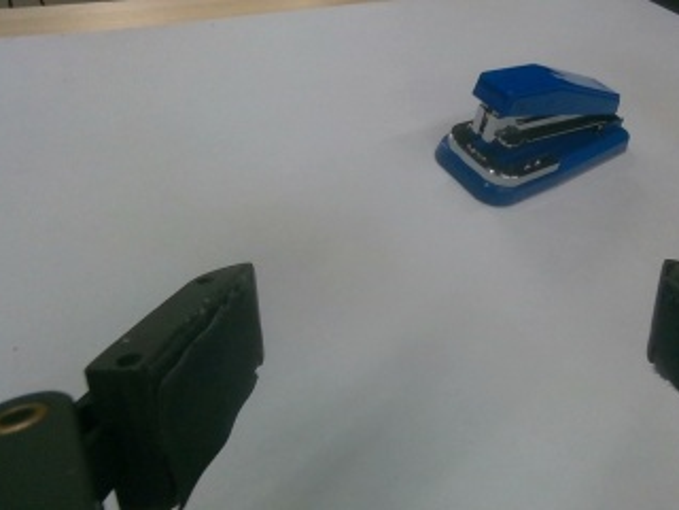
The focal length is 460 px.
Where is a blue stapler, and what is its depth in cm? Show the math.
Pixel: (542, 132)
Edges: (441, 163), (608, 89)
Apparent size = sqrt((608 - 441)^2 + (163 - 89)^2) = 183 px
True size ≈ 10.9 cm
Distance from the camera = focal length * true size / apparent size = 460 * 10.9 / 183 = 27.4 cm
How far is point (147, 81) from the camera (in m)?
0.272
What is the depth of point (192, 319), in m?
0.072
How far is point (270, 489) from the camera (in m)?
0.138
